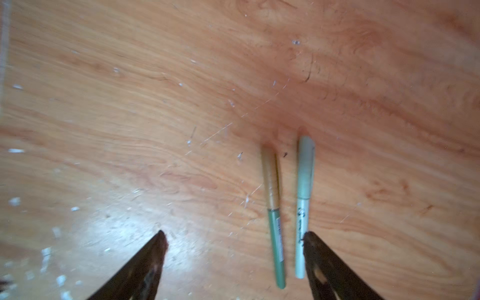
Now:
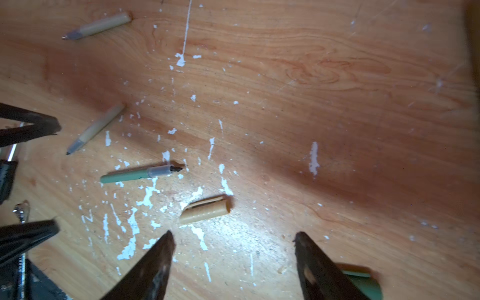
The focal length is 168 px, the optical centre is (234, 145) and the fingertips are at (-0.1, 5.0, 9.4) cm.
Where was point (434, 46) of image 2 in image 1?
[244, 171]
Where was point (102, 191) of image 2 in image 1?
out of view
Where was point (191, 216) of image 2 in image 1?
out of view
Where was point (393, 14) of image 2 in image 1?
[218, 140]
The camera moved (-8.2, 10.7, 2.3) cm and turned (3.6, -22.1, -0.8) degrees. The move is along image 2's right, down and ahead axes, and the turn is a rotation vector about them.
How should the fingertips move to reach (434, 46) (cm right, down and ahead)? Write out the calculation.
In image 1: (244, 171)
Lens distortion: small
With the camera's turn undone = (244, 171) rotated by (-3.6, 22.1, 0.8) degrees = (314, 186)
Parallax in y = 186 - 46 = 140 px
Pixels from centre = 186 - 145 = 41 px
Depth = (focal length · move down - pixels from centre · move ahead) / parallax = (168 · 10.7 - 41 · 2.3) / 140 = (1797.6 - 94.3) / 140 = 1703.3 / 140 = 12.2 cm
Right of the camera ≈ 14.5 cm
Down from the camera ≈ -6.7 cm
Offset = (right, down, depth) - fingertips = (14.5, -6.7, 12.2) - (-0.1, 5.0, 9.4) = (14.6, -11.7, 2.8) cm
Between the fingers? no
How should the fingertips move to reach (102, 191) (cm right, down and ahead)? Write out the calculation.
In image 1: out of view, so can't triangulate
Estimated depth ≈ 23.0 cm
Right of the camera ≈ -18.2 cm
Down from the camera ≈ 5.9 cm
Offset = (right, down, depth) - fingertips = (-18.2, 5.9, 23.0) - (-0.1, 5.0, 9.4) = (-18.1, 0.9, 13.6) cm
Between the fingers? no
